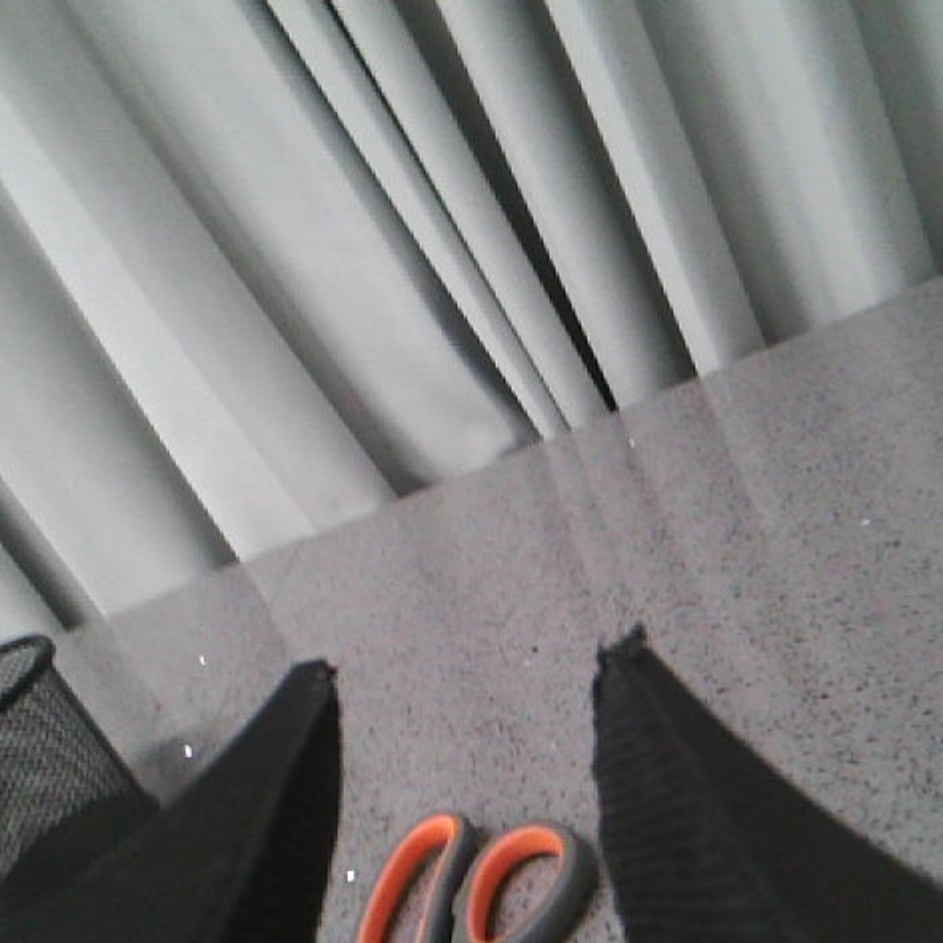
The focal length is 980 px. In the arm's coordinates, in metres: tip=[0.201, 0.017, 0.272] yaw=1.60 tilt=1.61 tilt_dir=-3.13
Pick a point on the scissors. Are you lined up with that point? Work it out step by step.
Scissors: pixel (484, 902)
Spot straight below the gripper: below the picture
Gap right in the picture ≈ -0.071 m
Gap up in the picture ≈ 0.147 m
Picture right, in the arm's axes = (cos(yaw), sin(yaw)) = (cos(1.60), sin(1.60)) = (-0.029, 1.000)
Picture up, in the arm's axes = (-sin(yaw), cos(yaw)) = (-1.000, -0.029)
Move = gap right × picture right + gap up × picture up = -0.071 × (-0.029, 1.000) + 0.147 × (-1.000, -0.029) = (-0.145, -0.075) m
New position = tip + move = (0.201, 0.017) + (-0.145, -0.075) = (0.056, -0.058) m
Length of the move = √((-0.145)² + (-0.075)²) = 0.163 m
Lined up (within 0.02 m)? 0.163 ≥ 0.02, so no
